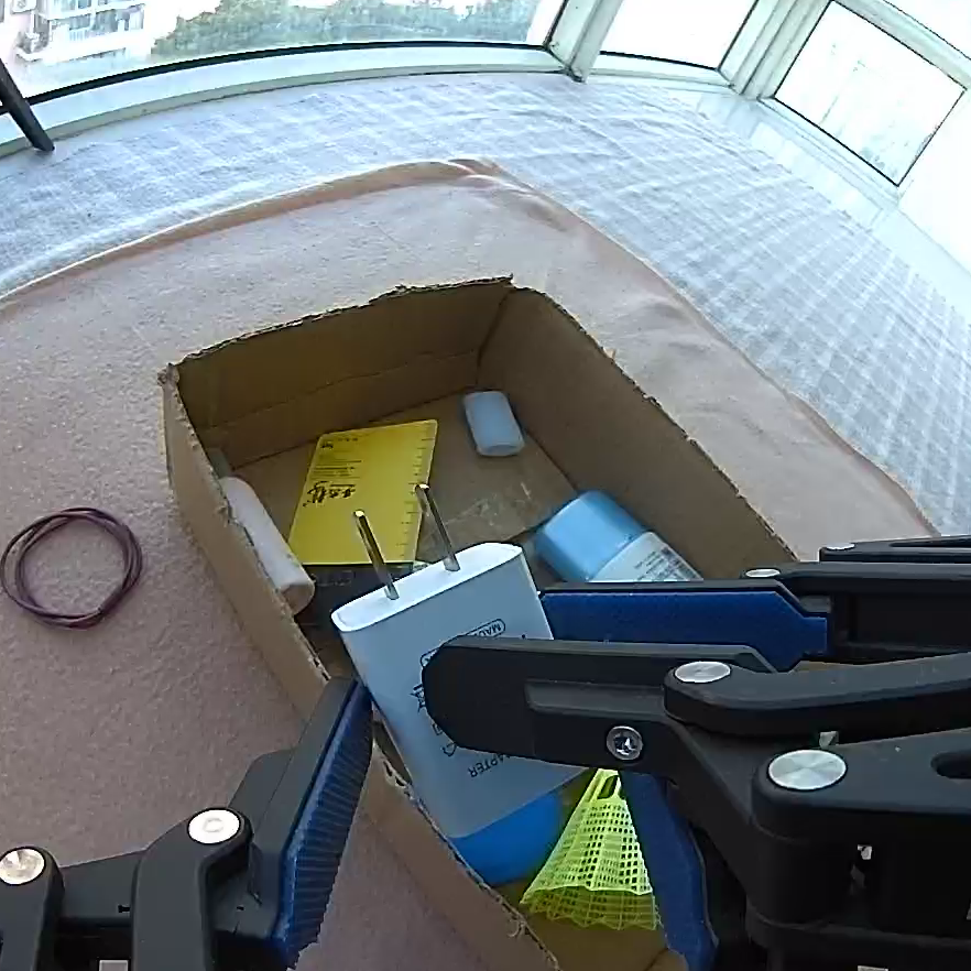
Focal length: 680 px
The horizontal direction the yellow card must move in the image to reach the blue cap @ 592,525 is right.
The cardboard box @ 396,356 is placed, relative to the blue cap @ 592,525, to the left in this shot.
Toward the blue cap @ 592,525, the cardboard box @ 396,356 must move in the image in this vertical direction: down.
